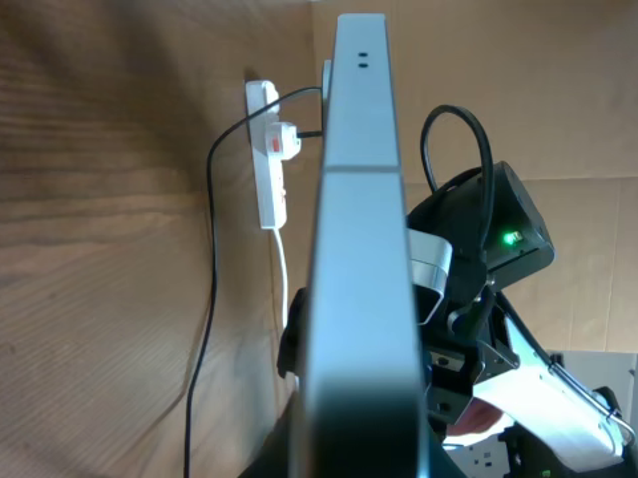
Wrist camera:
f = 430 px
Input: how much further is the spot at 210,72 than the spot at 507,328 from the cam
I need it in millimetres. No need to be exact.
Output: The difference in camera distance, the spot at 210,72 minus the spot at 507,328, is 180 mm.
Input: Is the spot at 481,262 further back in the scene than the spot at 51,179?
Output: no
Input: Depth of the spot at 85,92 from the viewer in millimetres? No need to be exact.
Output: The depth at the spot at 85,92 is 314 mm.
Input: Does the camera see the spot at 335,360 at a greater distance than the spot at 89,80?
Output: no
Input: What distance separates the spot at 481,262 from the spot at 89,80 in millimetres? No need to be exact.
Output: distance from the spot at 481,262 to the spot at 89,80 is roughly 296 mm
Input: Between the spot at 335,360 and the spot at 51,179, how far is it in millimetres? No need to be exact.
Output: The straight-line distance between the spot at 51,179 and the spot at 335,360 is 287 mm.
